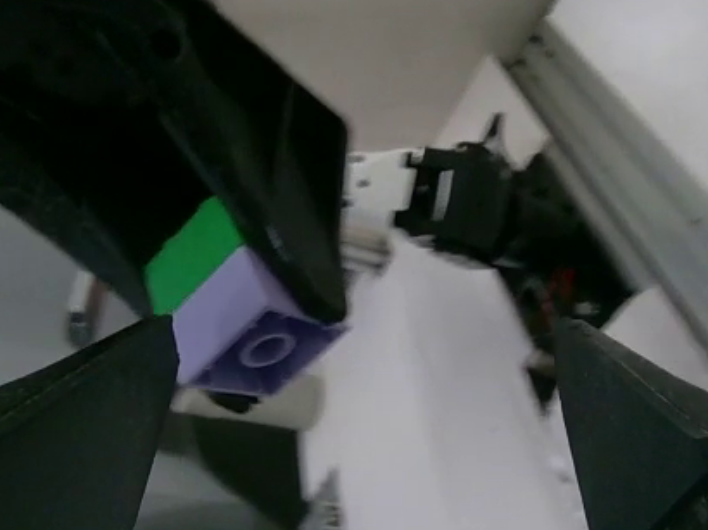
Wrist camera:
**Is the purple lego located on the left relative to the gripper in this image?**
Yes

